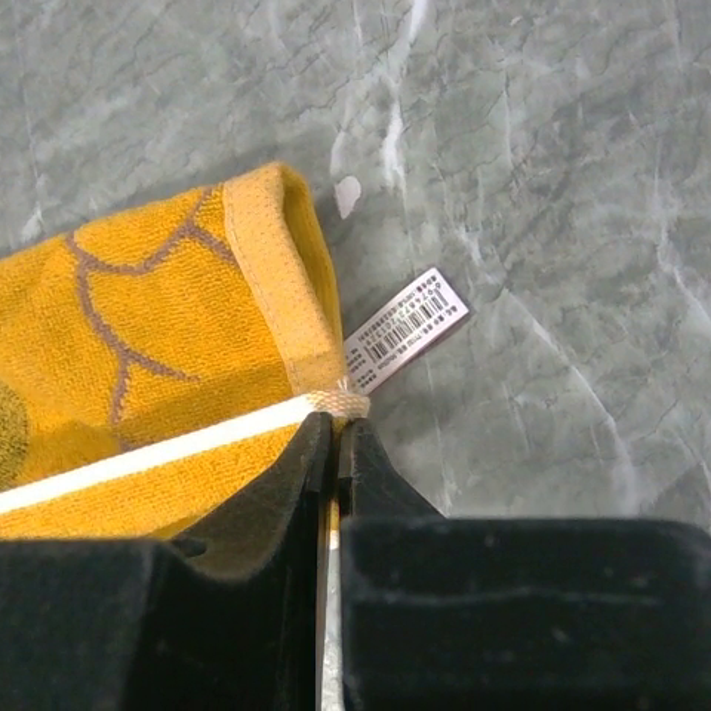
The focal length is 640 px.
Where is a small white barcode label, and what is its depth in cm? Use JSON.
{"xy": [406, 329], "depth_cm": 17.4}
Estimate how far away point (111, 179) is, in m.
0.20
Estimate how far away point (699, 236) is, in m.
0.15
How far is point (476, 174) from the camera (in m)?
0.17
